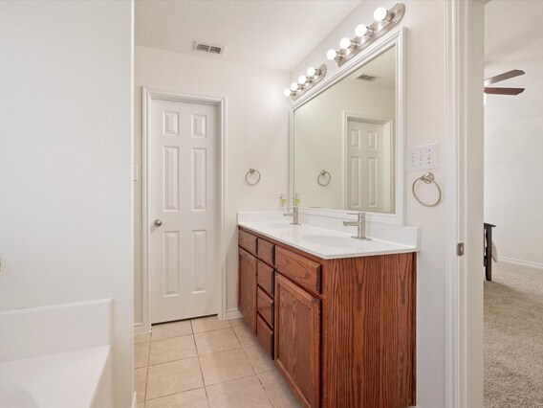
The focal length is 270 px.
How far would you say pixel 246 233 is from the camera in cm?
228

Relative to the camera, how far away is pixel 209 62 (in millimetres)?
2427

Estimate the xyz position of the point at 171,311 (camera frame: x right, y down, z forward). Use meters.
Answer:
(-0.91, 0.98, 2.39)

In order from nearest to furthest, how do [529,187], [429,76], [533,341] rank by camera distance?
[429,76], [533,341], [529,187]

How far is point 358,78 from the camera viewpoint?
5.96 ft

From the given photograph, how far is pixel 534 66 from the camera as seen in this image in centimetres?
312

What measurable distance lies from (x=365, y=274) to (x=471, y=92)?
92 centimetres

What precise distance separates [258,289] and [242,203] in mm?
862

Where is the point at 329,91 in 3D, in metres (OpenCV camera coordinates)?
(0.45, -0.88, 2.12)

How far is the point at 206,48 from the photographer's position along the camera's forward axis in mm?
2259

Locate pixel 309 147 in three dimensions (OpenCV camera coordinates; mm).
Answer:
(335, -504, 2441)

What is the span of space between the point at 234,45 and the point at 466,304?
2.33 m

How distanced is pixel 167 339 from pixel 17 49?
202 cm

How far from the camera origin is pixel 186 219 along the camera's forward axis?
2.44 meters

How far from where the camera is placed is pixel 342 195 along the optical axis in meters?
2.03

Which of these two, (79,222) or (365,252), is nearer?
(79,222)

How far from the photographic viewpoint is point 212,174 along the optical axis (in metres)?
2.52

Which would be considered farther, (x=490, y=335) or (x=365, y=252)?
(x=490, y=335)

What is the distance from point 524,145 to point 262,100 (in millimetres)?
4051

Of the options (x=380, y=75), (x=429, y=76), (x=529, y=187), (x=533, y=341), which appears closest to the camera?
(x=429, y=76)

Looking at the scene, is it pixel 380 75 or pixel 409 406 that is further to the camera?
pixel 380 75

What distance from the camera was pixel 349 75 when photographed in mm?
1890

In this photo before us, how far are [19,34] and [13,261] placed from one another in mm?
862
